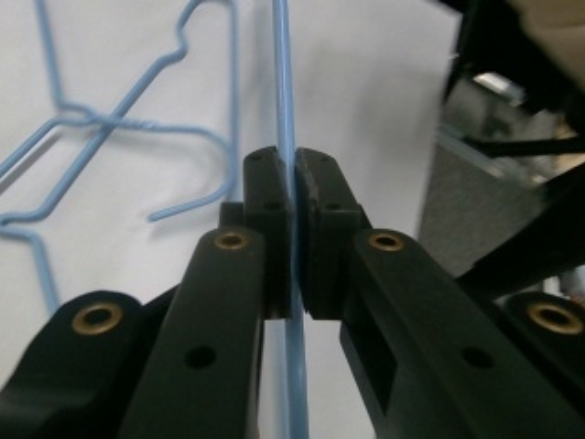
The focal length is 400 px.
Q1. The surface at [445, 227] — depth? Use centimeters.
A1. 122.9

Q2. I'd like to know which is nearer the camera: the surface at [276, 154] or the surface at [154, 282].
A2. surface at [276, 154]

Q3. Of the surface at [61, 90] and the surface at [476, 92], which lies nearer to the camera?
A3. surface at [61, 90]

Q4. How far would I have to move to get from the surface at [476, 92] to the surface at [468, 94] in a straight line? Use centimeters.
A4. 5.2

